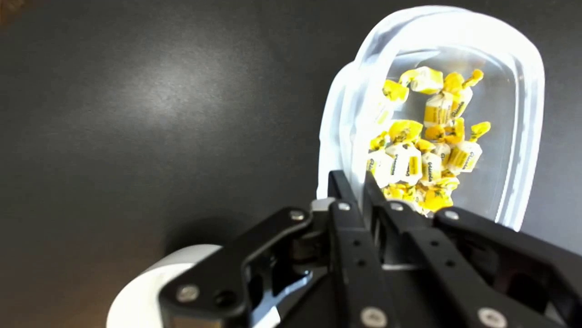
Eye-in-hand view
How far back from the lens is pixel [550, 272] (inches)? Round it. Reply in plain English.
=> Relative to the camera, pixel [550, 272] sits at a depth of 4 inches.
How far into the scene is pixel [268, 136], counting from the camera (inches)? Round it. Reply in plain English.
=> In camera coordinates, pixel [268, 136] has a depth of 13 inches.
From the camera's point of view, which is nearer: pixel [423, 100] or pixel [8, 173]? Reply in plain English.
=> Between pixel [423, 100] and pixel [8, 173], the lens is nearest to pixel [423, 100].
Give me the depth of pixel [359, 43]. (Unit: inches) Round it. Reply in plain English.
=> The range from the camera to pixel [359, 43] is 12 inches.
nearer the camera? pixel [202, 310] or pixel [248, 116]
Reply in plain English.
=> Measured from the camera, the closer of pixel [202, 310] and pixel [248, 116] is pixel [202, 310].
